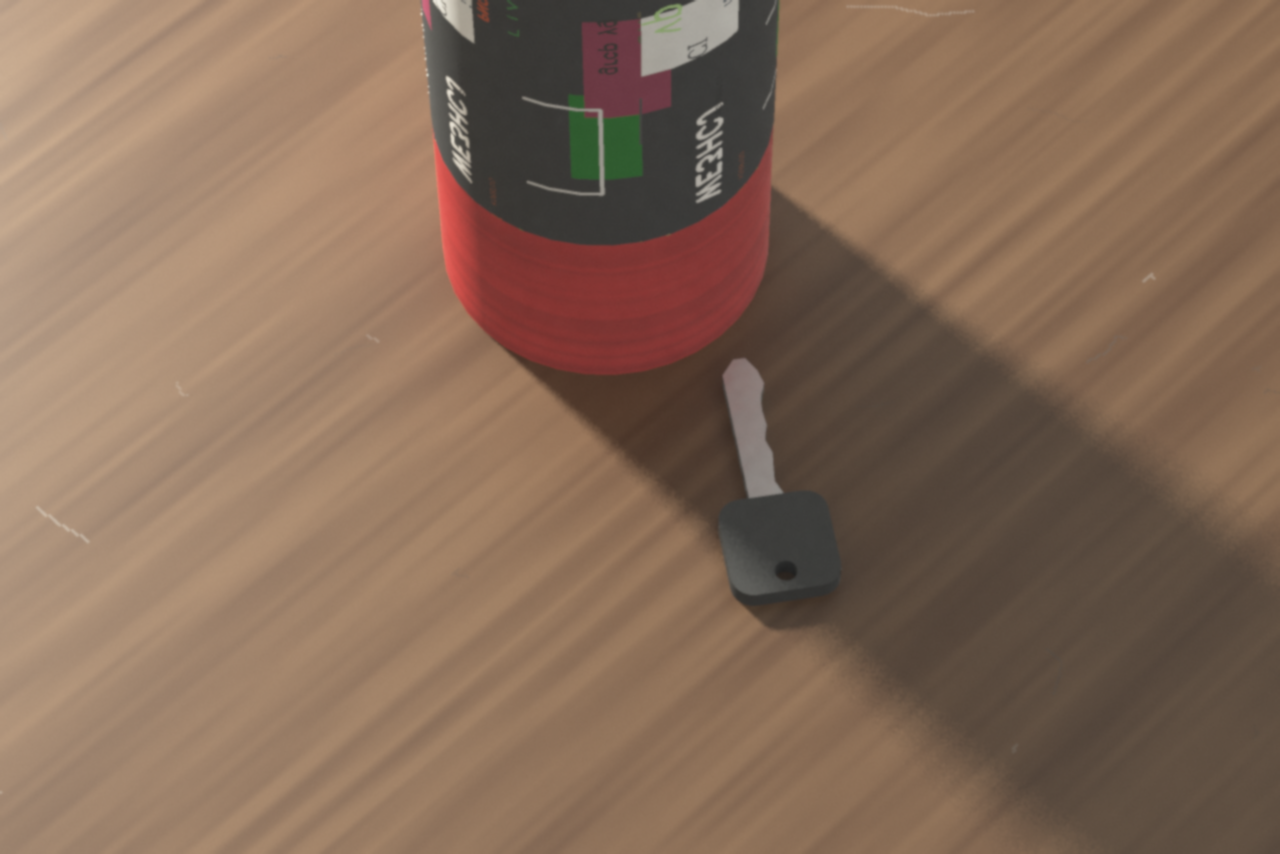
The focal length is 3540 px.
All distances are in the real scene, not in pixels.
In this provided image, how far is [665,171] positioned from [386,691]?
3.95 inches

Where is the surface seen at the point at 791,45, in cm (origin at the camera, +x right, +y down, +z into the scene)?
(2.9, -7.3, 67.6)

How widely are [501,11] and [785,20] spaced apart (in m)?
0.13

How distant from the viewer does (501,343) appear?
639mm

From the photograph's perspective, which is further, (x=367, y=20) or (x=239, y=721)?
(x=367, y=20)

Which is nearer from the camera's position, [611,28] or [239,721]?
[611,28]

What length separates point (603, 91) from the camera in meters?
0.57

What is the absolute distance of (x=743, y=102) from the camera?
0.59 metres

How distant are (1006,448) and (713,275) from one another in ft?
0.20

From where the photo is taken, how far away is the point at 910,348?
2.095ft

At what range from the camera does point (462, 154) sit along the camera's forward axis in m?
0.60

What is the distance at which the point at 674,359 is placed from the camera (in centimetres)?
63.7

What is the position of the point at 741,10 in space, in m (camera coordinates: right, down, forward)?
(0.016, -0.067, 0.566)

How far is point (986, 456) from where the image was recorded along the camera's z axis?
2.055 feet

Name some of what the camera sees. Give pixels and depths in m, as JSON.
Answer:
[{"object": "key", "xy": [771, 514], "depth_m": 0.616}]

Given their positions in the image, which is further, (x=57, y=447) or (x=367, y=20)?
(x=367, y=20)

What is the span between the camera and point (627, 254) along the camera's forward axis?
605mm

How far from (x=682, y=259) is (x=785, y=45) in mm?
81
